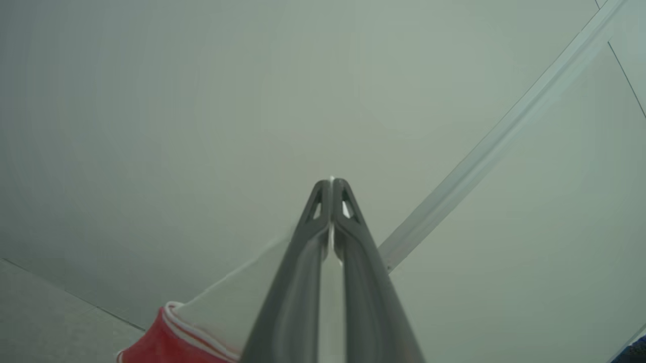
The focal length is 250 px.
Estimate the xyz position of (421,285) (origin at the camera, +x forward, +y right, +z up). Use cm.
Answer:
(61.6, 25.0, -28.4)

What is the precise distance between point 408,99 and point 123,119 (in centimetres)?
51.7

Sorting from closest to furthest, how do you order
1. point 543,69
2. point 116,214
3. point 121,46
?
point 121,46 → point 116,214 → point 543,69

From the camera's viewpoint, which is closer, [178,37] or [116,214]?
[178,37]

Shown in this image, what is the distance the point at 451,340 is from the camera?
2.272ft

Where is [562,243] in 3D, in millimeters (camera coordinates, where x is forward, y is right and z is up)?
(658, 674, -196)

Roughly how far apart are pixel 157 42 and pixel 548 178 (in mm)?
879

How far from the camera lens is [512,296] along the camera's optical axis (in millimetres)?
688

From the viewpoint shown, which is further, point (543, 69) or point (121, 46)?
point (543, 69)

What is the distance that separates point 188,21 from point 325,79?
0.791 feet

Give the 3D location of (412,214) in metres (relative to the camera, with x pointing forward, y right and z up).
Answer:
(0.565, 0.208, -0.095)

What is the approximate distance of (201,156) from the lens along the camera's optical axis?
0.441 metres

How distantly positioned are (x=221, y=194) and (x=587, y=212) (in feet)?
3.115

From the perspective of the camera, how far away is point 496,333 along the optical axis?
0.721 metres

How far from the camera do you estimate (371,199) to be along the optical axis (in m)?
0.531

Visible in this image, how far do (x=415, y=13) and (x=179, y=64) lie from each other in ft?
1.418

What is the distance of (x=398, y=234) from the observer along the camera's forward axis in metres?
0.570

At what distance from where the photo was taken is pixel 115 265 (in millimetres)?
462

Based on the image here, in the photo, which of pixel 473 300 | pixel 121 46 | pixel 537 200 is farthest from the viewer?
pixel 473 300

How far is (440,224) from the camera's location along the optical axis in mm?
582

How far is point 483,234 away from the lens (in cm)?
61.1

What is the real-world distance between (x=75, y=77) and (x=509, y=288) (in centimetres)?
108.6

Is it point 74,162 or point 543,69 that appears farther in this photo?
point 543,69
